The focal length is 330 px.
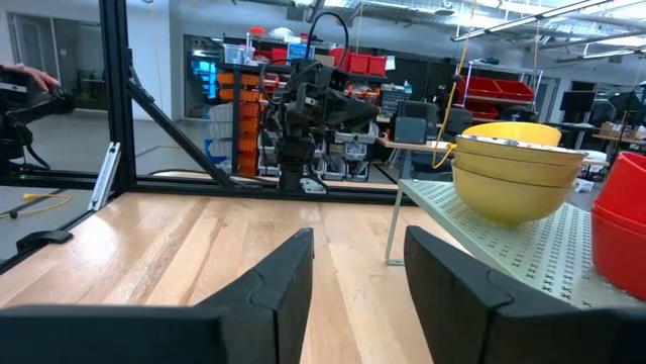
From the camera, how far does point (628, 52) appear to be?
4.758 meters

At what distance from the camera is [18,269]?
0.413 metres

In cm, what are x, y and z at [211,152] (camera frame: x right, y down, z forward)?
(-110.9, -31.3, 319.4)

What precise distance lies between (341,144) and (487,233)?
7.172ft

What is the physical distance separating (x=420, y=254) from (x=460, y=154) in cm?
27.0

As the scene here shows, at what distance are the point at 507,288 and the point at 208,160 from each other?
0.725m

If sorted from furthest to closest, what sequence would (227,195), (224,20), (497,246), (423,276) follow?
(224,20), (227,195), (497,246), (423,276)

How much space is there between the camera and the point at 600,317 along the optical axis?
0.038 m

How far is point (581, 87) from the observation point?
4.930 metres

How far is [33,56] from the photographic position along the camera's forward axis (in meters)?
4.651

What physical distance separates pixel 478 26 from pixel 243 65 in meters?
3.902

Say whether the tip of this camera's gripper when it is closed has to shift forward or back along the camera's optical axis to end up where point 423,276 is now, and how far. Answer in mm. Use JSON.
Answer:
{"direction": "back", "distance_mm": 21}

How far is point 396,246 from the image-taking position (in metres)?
0.578

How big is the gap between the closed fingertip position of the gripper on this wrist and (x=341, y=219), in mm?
571

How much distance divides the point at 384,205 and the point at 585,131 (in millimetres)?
5339

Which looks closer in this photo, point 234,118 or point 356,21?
point 234,118

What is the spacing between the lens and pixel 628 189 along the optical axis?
0.227 m

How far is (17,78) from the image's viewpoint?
642 mm

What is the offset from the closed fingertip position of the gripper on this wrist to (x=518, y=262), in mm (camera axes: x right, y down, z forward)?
(146, 45, 153)

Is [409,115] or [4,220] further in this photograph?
[409,115]

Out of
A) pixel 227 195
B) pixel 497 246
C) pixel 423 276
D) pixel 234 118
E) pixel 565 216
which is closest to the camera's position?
pixel 423 276

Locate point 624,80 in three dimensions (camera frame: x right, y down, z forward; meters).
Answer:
(4.551, -1.576, 4.924)

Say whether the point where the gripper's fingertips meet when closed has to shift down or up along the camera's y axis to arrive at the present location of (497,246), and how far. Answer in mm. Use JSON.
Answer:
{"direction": "down", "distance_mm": 36}

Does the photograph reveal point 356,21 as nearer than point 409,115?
No

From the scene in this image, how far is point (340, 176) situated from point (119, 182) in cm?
186.7

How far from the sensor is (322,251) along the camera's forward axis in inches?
21.13

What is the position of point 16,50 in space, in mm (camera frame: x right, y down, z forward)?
(-4374, -1900, 4605)
